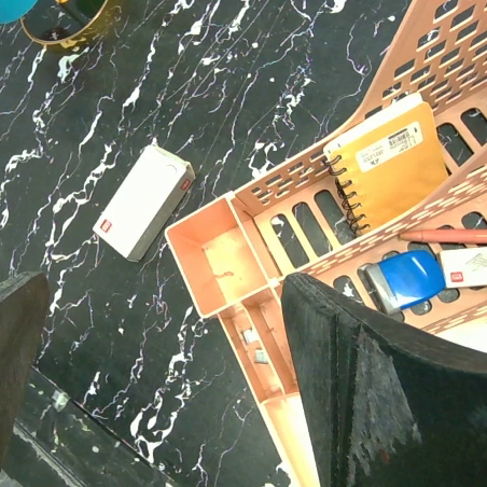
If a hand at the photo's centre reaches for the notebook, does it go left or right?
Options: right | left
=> right
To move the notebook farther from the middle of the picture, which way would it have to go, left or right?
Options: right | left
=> right
